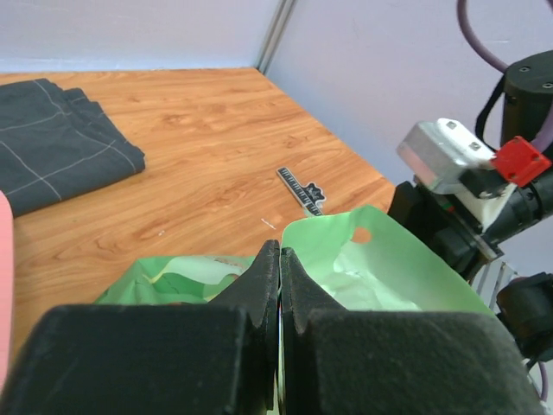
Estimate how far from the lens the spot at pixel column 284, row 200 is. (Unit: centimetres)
~55.8 centimetres
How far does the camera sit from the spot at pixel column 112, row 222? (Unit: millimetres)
~394 millimetres
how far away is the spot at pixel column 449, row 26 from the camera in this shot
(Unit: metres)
~0.646 metres
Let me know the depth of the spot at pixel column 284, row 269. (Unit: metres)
~0.112 metres
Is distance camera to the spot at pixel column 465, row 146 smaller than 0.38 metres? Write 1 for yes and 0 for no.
1
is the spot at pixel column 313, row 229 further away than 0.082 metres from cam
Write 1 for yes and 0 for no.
1
